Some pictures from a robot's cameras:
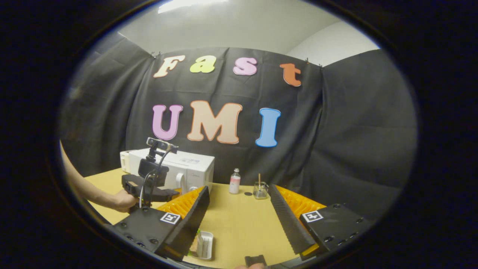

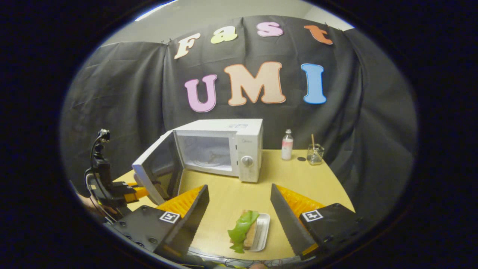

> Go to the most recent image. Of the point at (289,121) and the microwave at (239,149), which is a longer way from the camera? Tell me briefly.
Farther: the point at (289,121)
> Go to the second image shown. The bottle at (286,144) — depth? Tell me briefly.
Estimated at 631 mm.
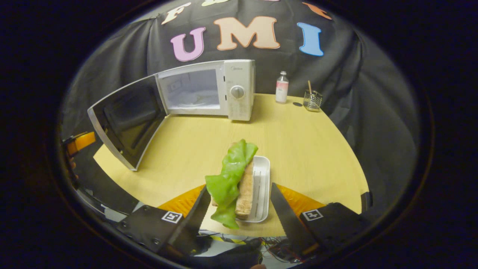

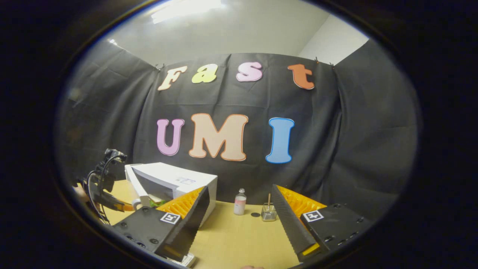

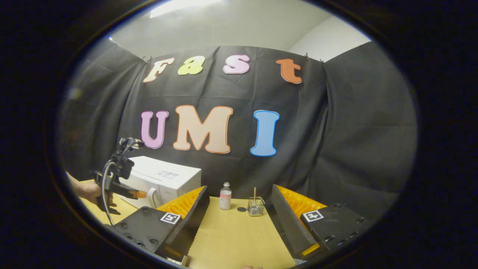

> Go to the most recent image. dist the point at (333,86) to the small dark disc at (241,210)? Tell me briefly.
approx 1127 mm
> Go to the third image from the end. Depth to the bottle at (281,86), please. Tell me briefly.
Depth: 529 mm.
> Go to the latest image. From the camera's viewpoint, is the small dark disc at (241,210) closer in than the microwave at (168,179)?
No
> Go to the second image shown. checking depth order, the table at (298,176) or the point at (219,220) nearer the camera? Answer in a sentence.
It's the point at (219,220).
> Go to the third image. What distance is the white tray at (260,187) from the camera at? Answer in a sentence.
I'd estimate 242 mm.
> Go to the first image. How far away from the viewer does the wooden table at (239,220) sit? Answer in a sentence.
It's roughly 423 mm from the lens.
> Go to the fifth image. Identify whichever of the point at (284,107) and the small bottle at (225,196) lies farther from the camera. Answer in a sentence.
The point at (284,107) is farther.
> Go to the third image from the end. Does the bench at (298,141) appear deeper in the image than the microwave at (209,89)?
No
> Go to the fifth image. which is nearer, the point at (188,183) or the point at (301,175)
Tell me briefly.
Closer: the point at (188,183)
